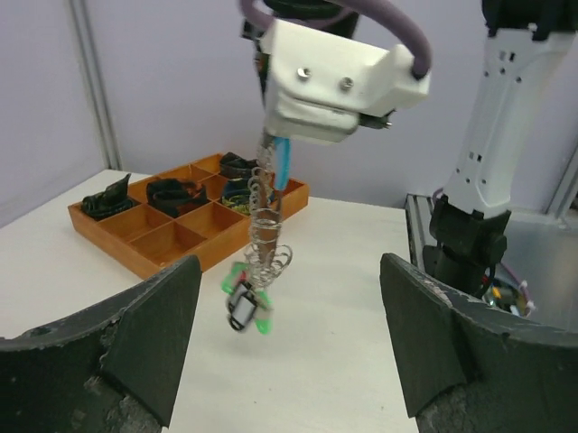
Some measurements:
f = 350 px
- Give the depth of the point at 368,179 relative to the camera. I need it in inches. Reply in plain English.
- Approximately 31.2 inches.
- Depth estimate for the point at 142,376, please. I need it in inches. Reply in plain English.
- It's about 3.6 inches away.
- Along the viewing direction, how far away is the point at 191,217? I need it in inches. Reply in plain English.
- 23.1 inches.
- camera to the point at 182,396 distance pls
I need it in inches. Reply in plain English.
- The point at 182,396 sits about 14.2 inches away.
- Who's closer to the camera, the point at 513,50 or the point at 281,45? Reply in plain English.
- That would be the point at 281,45.
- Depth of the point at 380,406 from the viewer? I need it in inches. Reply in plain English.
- Estimated at 14.2 inches.
